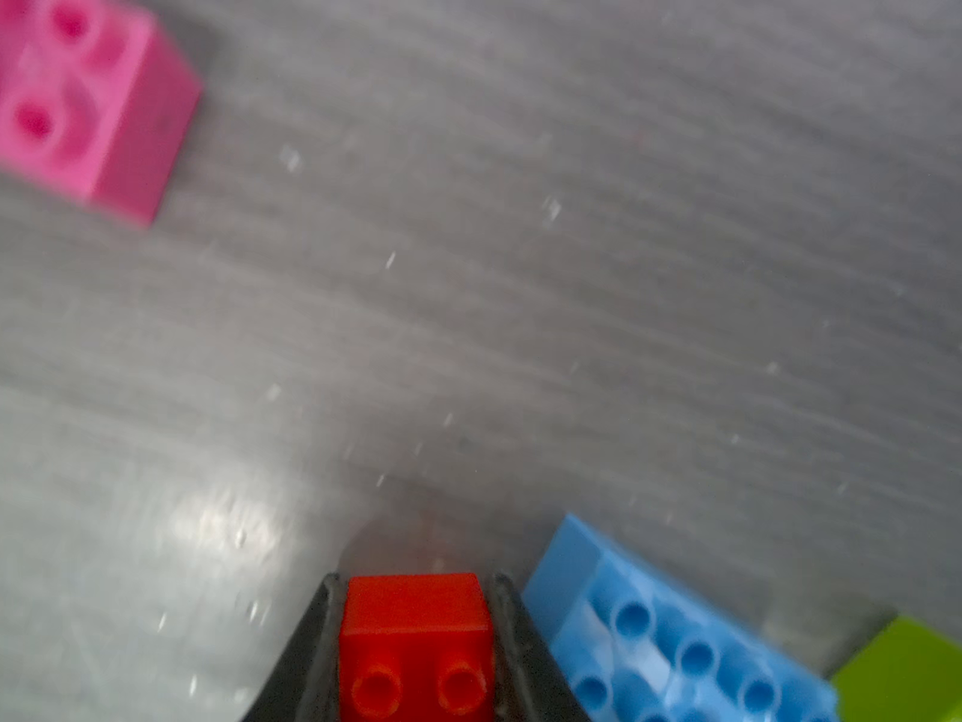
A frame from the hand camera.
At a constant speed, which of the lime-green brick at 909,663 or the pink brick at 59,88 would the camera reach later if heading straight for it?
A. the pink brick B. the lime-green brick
B.
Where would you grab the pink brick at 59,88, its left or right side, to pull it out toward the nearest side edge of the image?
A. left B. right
A.
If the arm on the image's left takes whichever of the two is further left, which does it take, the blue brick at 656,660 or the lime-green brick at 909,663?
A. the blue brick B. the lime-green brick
A.
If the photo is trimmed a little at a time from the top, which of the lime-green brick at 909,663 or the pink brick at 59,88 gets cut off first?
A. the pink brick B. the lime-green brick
A.
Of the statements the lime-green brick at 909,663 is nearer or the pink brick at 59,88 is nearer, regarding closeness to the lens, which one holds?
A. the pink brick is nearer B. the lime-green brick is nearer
A.
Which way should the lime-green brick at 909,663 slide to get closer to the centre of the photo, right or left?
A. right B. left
B.
